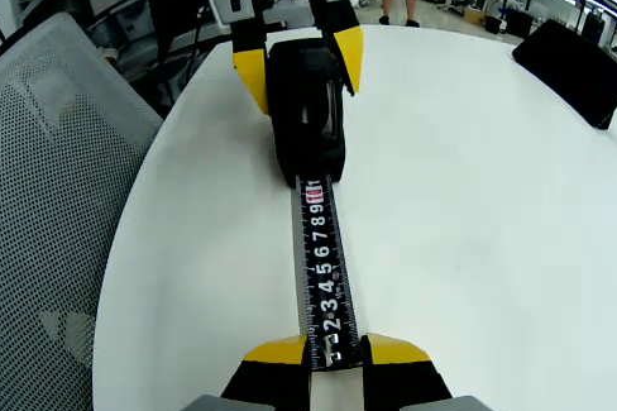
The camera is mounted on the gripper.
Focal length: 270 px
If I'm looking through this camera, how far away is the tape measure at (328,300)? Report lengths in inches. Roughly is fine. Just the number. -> 5
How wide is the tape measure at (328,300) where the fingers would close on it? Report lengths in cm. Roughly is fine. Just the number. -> 2
